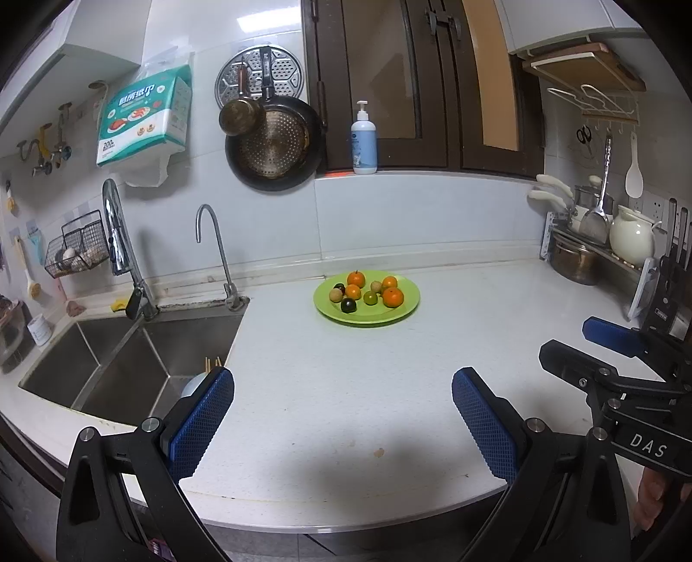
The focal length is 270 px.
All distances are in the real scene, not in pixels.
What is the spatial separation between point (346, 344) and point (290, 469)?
233 mm

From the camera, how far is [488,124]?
0.59 meters

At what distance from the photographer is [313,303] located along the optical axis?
0.57m

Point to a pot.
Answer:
[575, 260]

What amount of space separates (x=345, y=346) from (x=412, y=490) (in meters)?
0.26

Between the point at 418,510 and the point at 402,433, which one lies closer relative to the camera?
the point at 418,510

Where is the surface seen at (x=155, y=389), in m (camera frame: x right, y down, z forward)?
(-0.521, 0.267, 0.571)

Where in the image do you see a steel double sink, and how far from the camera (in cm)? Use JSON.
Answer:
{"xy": [130, 363], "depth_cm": 49.7}

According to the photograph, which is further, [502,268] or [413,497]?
[502,268]

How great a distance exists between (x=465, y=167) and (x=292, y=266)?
22.11 inches

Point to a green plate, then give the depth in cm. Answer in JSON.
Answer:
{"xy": [407, 308], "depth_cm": 49.3}

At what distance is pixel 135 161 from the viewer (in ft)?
1.35

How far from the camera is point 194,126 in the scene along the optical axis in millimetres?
473

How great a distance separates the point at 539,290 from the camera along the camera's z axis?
54.0cm

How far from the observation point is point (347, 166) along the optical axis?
24.74 inches

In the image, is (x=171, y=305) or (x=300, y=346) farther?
(x=171, y=305)

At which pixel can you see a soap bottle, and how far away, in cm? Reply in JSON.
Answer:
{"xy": [364, 138], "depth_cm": 54.3}

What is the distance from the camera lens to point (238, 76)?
1.328ft

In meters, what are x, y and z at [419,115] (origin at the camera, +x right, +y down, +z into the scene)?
(0.205, -0.478, 0.578)

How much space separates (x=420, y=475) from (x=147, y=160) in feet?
2.46

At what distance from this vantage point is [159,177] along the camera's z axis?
0.48 meters
